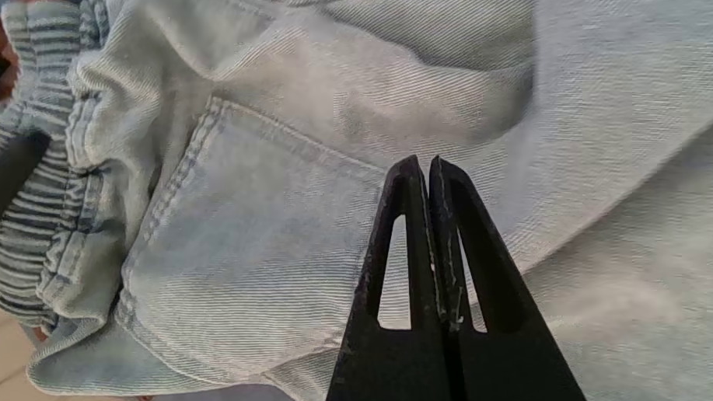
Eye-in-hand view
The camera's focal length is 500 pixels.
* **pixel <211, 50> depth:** 0.24 m.
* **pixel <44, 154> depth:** 0.26 m.
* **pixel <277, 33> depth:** 0.22 m.
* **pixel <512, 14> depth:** 0.18 m.
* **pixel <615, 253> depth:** 0.19 m.
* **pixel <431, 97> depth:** 0.19 m.
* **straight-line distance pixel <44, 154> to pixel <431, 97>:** 0.20 m.
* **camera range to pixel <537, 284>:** 0.21 m.
